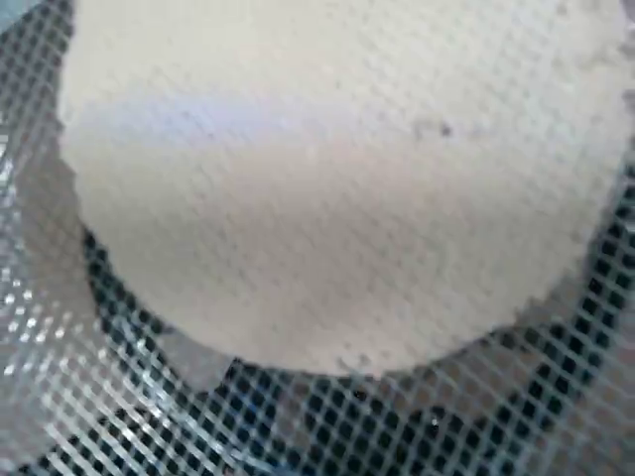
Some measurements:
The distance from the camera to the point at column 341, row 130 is 0.054m.
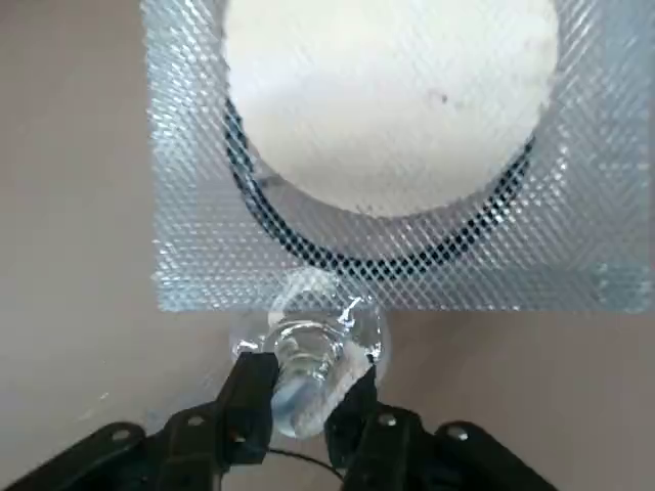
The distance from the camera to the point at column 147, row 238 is 0.239m.
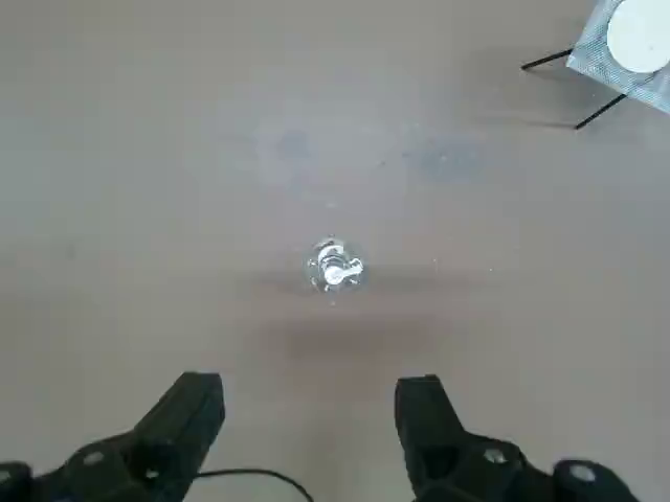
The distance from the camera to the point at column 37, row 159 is 0.563m.
